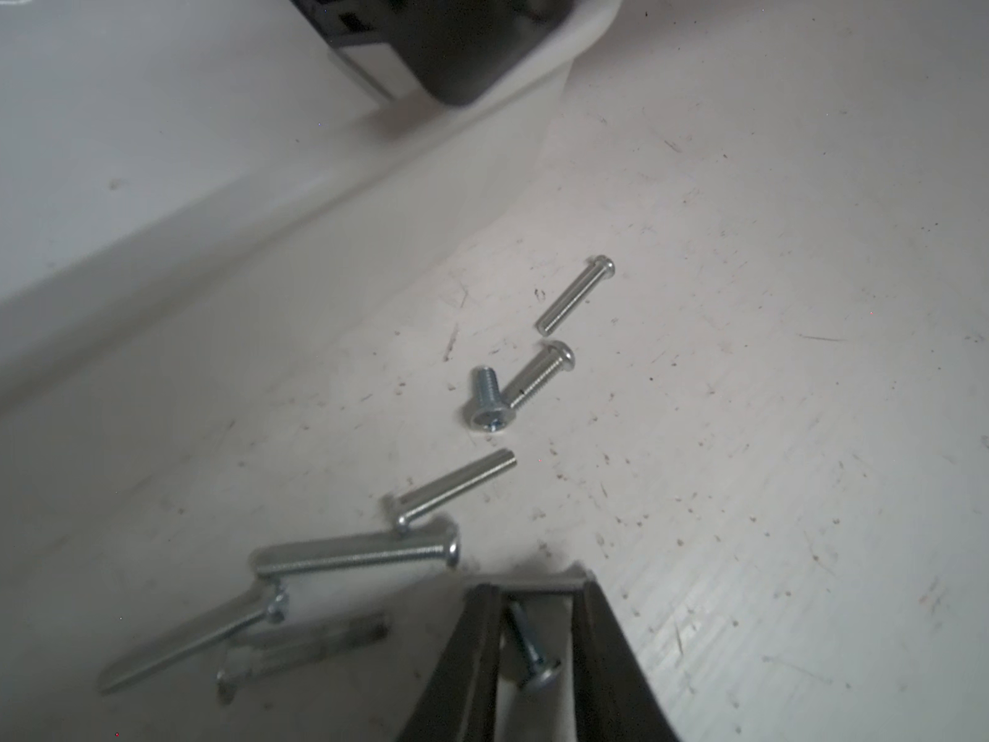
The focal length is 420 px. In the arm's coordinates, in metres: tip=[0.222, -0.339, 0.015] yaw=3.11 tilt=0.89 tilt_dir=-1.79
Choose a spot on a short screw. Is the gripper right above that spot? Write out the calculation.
Short screw: pixel (534, 648)
Spot straight below the gripper: (534, 595)
Offset right in the image ~ 0.000 m
Offset up in the image ~ -0.011 m
Image right, in the arm's axes = (cos(yaw), sin(yaw)) = (cos(3.11), sin(3.11)) = (-1.000, 0.032)
Image up, in the arm's axes = (-sin(yaw), cos(yaw)) = (-0.032, -1.000)
Move = offset right * image right + offset up * image up = 0.000 * (-1.000, 0.032) + (-0.011) * (-0.032, -1.000) = (0.000, 0.011) m
New position = tip + move = (0.222, -0.339) + (0.000, 0.011) = (0.222, -0.328) m
Distance to move = sqrt(0.000**2 + 0.011**2) = 0.011 m
Lined up (within 0.02 m)? 0.011 < 0.02, so yes
